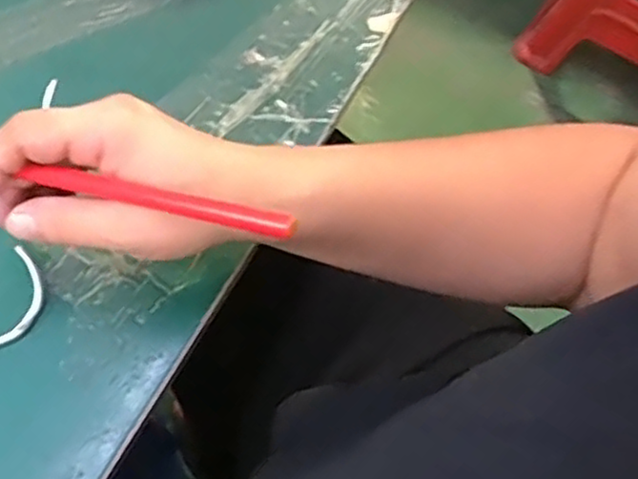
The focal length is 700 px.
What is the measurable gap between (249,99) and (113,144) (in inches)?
5.78

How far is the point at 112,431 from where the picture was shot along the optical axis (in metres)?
0.32

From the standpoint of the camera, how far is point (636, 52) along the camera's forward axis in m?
1.28

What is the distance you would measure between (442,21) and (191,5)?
95.9cm

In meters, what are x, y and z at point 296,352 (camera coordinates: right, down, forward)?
(-0.019, 0.081, 0.514)

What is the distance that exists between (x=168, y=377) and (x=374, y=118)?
1016 mm

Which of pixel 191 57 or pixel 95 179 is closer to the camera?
pixel 95 179

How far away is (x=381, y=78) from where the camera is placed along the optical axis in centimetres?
135.0

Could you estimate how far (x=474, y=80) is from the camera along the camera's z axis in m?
1.35

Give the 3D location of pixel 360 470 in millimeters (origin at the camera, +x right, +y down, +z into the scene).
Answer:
(15, 93, 298)

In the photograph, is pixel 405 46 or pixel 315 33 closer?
pixel 315 33

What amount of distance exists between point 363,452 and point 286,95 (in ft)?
0.67

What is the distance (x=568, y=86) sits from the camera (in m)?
1.38

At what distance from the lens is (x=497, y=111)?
4.533 feet

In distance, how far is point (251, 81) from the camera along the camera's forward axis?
0.41 meters

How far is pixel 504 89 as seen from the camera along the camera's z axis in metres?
1.36

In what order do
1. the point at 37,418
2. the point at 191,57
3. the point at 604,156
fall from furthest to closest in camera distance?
the point at 191,57, the point at 604,156, the point at 37,418

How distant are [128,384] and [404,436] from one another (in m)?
0.13

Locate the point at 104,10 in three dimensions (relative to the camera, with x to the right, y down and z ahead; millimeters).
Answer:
(-133, -142, 416)

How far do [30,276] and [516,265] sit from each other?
0.24 metres

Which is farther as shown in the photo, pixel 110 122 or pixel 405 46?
pixel 405 46

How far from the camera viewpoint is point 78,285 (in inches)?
13.65

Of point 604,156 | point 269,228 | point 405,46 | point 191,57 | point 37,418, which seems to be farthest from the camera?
point 405,46
